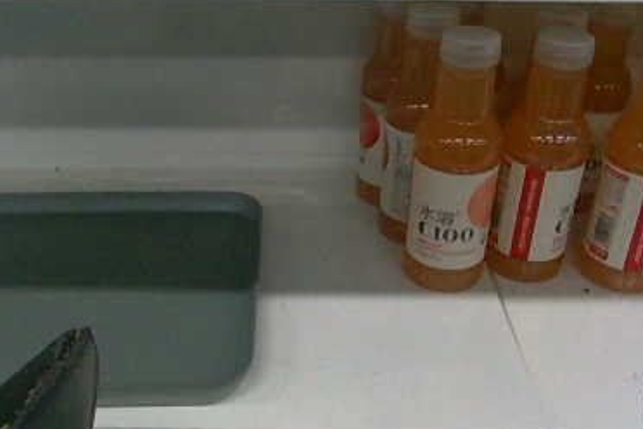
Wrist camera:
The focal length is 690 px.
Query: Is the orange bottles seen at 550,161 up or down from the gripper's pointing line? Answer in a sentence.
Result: In the gripper's own frame, pointing straight at the orange bottles seen at 550,161 requires the gripper to move down.
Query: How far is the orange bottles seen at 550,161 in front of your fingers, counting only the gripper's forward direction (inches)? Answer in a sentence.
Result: Moving straight along its axis, the tool tip reaches the level of the orange bottles seen at 550,161 after 14 in.
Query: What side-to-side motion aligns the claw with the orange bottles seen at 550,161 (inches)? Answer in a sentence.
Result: The TCP must translate sideways to align with the orange bottles seen at 550,161, by 6 in to the right.
